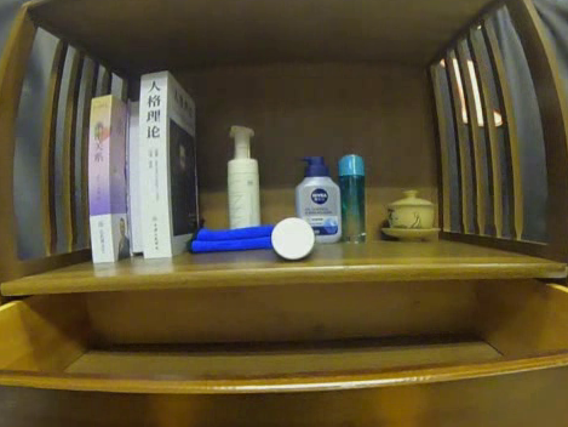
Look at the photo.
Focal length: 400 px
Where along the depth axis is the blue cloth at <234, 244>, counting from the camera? about 47.9 centimeters
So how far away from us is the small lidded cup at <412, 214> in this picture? about 54.9 centimeters
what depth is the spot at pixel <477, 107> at about 49.3 centimeters
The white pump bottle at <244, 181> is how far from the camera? about 54.9 centimeters
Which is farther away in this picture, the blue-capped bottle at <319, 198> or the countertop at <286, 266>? the blue-capped bottle
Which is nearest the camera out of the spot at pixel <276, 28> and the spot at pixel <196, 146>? the spot at pixel <276, 28>
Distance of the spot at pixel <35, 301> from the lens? about 32.9 centimeters
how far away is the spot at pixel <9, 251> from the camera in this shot about 33.0 centimeters
